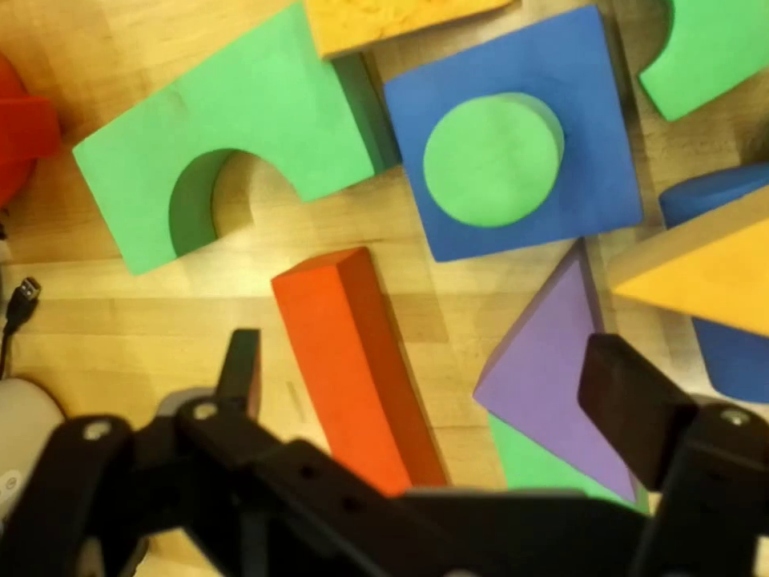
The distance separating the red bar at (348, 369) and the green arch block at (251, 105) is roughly 12 cm.
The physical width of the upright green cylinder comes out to 4 cm.
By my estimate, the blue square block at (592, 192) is 20 cm from the camera.
